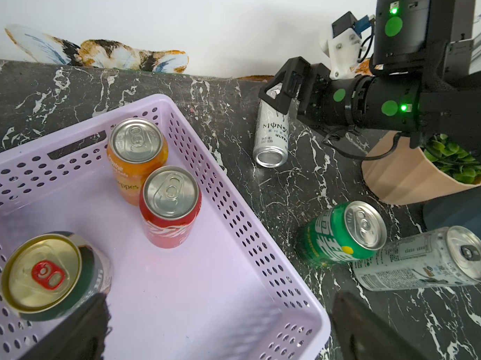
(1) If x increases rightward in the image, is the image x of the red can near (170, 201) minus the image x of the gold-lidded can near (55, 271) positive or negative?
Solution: positive
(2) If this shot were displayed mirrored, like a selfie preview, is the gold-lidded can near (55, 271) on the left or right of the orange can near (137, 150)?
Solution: right
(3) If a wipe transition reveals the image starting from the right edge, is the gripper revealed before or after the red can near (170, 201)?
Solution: before
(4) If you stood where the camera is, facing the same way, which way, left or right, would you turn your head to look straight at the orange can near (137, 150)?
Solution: left
